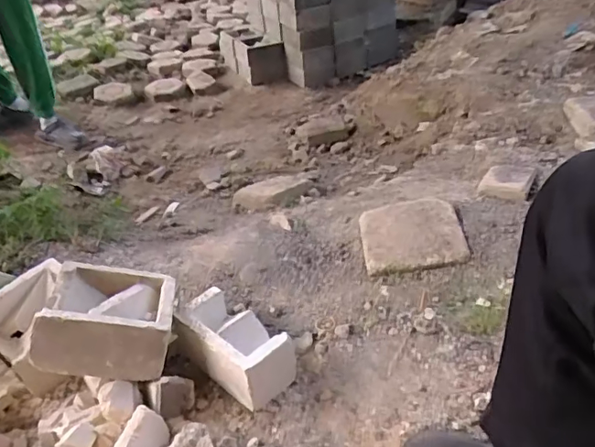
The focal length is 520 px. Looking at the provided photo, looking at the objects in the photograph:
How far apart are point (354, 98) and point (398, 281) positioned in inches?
54.28

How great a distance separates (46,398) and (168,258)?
37.7cm

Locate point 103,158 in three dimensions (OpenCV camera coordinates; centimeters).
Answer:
(-78.2, -26.1, 210.0)

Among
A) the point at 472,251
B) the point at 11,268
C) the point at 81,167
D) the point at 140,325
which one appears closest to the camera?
the point at 140,325

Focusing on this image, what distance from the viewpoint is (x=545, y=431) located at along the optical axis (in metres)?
0.447

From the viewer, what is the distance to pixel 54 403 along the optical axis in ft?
3.001

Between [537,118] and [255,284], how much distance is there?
1.030m

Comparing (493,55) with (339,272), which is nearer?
(339,272)

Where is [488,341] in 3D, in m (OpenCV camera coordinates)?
(0.321, 0.198, 0.873)

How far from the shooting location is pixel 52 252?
1.232 meters

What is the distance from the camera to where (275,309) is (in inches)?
39.44

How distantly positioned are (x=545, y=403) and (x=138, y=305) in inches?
25.47

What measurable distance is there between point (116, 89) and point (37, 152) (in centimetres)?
58.9

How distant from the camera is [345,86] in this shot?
2.497 metres

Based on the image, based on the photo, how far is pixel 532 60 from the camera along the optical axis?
1824mm

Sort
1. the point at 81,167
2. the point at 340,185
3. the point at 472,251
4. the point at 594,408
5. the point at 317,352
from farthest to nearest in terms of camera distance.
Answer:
the point at 81,167 > the point at 340,185 > the point at 472,251 > the point at 317,352 > the point at 594,408

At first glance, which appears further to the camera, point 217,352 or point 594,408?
point 217,352

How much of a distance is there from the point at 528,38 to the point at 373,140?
0.708 m

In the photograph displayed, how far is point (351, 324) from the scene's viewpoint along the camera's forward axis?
3.088ft

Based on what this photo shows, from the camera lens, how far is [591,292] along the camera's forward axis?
0.377 meters

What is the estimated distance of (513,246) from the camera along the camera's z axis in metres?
1.013

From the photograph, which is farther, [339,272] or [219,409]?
[339,272]

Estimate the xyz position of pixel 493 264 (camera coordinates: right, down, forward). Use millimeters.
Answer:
(372, 77, 985)
